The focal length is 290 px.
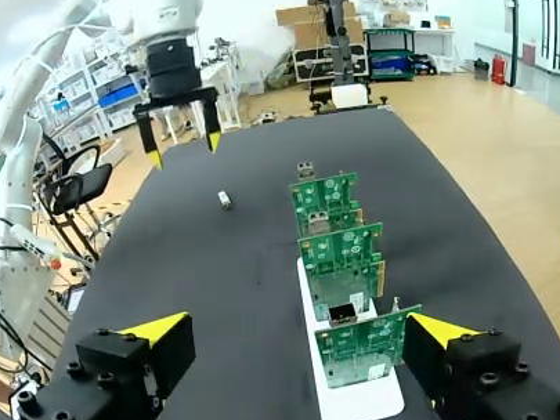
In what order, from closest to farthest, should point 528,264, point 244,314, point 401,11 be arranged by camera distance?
point 244,314 → point 528,264 → point 401,11

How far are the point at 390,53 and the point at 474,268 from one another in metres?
3.92

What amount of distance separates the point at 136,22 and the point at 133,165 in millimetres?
2874

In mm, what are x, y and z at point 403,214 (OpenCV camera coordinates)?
(186, 7, 418)

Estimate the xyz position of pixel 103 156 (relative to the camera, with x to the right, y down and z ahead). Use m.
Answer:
(-1.986, -0.595, 2.799)

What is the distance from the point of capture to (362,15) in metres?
3.36

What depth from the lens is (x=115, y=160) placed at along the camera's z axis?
9.747ft

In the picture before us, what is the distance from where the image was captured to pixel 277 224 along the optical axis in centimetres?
46.9

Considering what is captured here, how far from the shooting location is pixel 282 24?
2996mm

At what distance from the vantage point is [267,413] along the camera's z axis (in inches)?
9.35

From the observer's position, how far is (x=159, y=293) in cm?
40.1

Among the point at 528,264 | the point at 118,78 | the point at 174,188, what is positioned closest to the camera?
the point at 174,188

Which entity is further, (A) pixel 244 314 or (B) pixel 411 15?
(B) pixel 411 15

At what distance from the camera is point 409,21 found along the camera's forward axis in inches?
130.85

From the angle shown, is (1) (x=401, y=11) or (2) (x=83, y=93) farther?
(2) (x=83, y=93)

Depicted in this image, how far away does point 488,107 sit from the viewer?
234.7cm

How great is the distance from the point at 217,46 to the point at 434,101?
2540mm

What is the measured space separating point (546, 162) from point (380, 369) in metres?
2.36

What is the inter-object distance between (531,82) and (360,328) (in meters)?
4.47

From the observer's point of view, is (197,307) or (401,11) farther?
(401,11)

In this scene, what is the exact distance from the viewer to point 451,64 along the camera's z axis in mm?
3428

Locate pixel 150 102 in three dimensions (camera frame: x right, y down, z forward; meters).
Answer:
(-0.200, -0.162, 0.394)

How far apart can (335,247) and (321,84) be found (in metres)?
3.33
